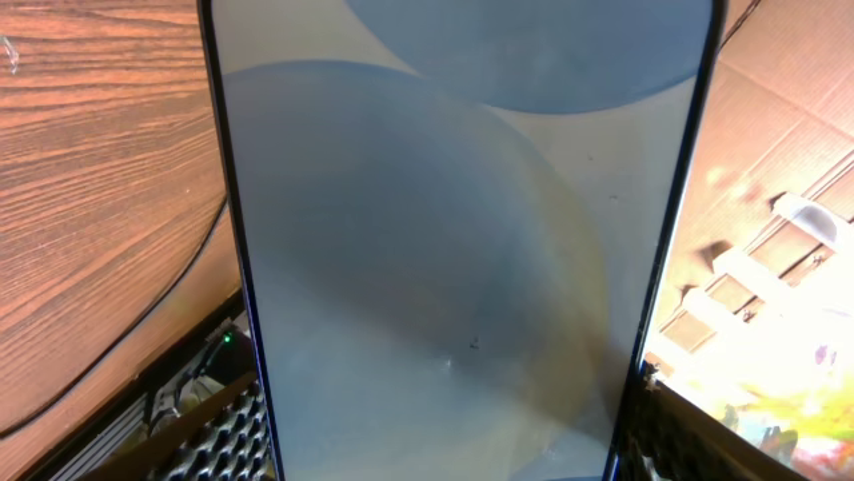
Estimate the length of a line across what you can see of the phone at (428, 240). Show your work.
Actual span ≈ 7.4 cm
Endpoints: (236, 240), (669, 240)
Apparent span = 669 - 236 = 433 px
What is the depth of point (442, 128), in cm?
6.6
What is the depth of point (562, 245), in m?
0.073
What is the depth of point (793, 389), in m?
0.969
